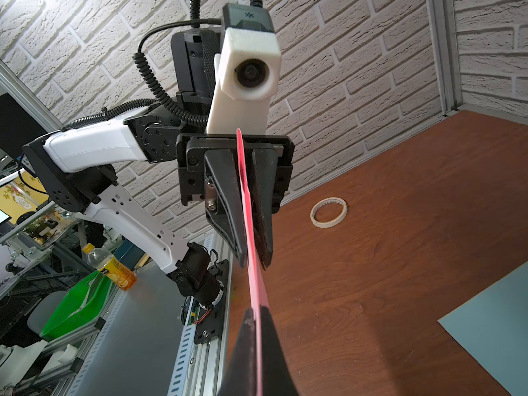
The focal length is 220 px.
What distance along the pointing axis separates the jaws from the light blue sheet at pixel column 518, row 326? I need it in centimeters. The axial distance from the jaws to the light blue sheet at pixel column 518, row 326 is 10.5 centimeters.
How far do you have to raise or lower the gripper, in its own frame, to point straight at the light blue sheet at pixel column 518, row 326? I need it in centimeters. In the tool frame, the vertical correction needed to align with the light blue sheet at pixel column 518, row 326 is 15.2 centimeters down.
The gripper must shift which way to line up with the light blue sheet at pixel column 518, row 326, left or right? To line up with the light blue sheet at pixel column 518, row 326, the gripper must shift right.
